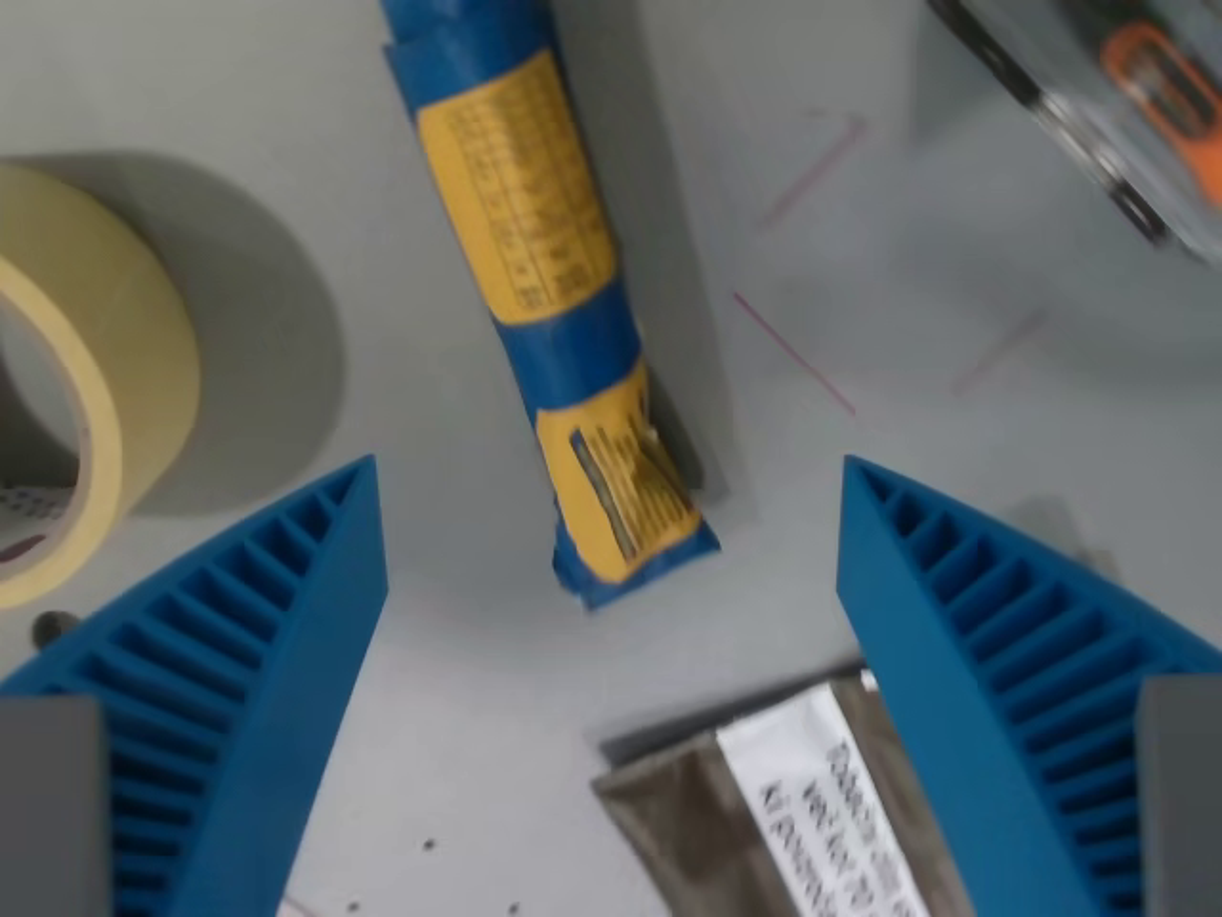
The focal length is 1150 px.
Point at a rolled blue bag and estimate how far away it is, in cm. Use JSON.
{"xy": [556, 287], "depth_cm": 24.9}
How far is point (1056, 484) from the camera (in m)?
0.303
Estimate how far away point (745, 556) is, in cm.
31.4
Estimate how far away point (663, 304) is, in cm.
28.5
